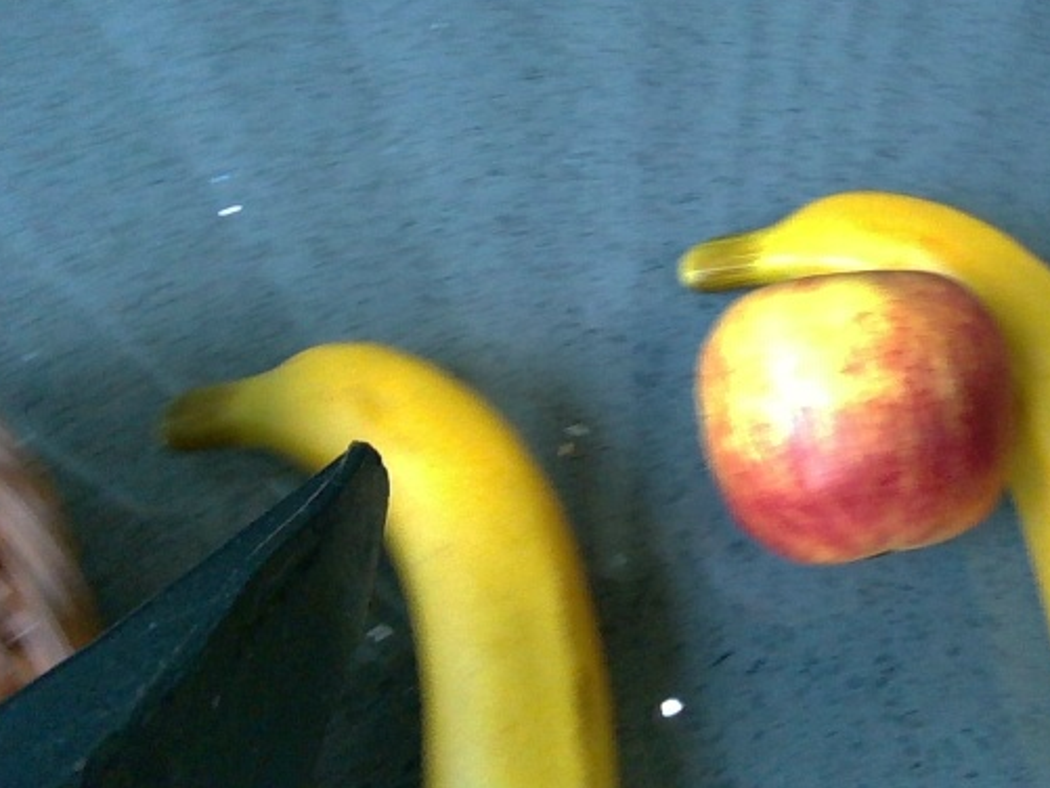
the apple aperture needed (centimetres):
6.9
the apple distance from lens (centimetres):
17.0
